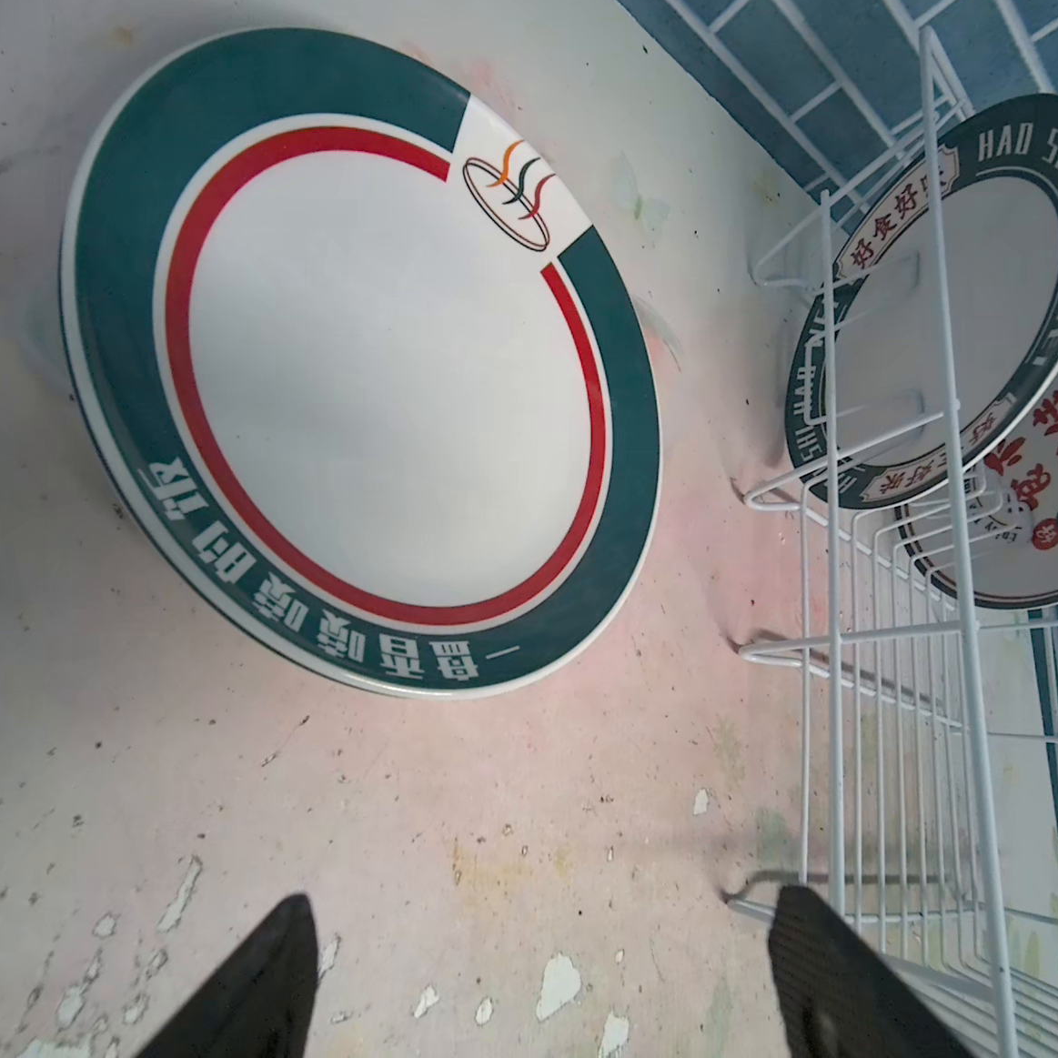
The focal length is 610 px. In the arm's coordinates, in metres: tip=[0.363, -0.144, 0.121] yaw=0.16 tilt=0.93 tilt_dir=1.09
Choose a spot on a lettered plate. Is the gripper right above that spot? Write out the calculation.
Lettered plate: at (363, 373)
Going straight down, the gripper lands at: (296, 827)
Offset right in the picture: about 0.008 m
Offset up in the picture: about 0.136 m
Picture right, in the arm's axes = (cos(yaw), sin(yaw)) = (cos(0.16), sin(0.16)) = (0.987, 0.159)
Picture up, in the arm's axes = (-sin(yaw), cos(yaw)) = (-0.159, 0.987)
Move = offset right * picture right + offset up * picture up = 0.008 * (0.987, 0.159) + 0.136 * (-0.159, 0.987) = (-0.014, 0.136) m
Goal = tip + move = (0.363, -0.144) + (-0.014, 0.136) = (0.349, -0.008) m
Distance to move = sqrt((-0.014)^2 + 0.136^2) = 0.137 m
Lined up (within 0.02 m)? 0.137 >= 0.02, so no
